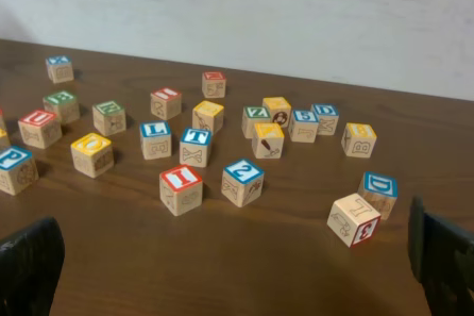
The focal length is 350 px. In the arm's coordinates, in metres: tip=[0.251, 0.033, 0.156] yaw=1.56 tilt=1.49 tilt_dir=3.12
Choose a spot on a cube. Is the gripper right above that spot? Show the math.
Cube: pixel (355, 216)
Spot straight below the gripper: below the picture
Error right in the picture ≈ 0.113 m
Error up in the picture ≈ 0.154 m
Picture right, in the arm's axes = (cos(yaw), sin(yaw)) = (cos(1.56), sin(1.56)) = (0.011, 1.000)
Picture up, in the arm's axes = (-sin(yaw), cos(yaw)) = (-1.000, 0.011)
Move = error right * picture right + error up * picture up = 0.113 * (0.011, 1.000) + 0.154 * (-1.000, 0.011) = (-0.153, 0.115) m
Target = tip + move = (0.251, 0.033) + (-0.153, 0.115) = (0.098, 0.148) m
Length of the move = sqrt((-0.153)^2 + 0.115^2) = 0.191 m
Lined up (within 0.02 m)? 0.191 >= 0.02, so no
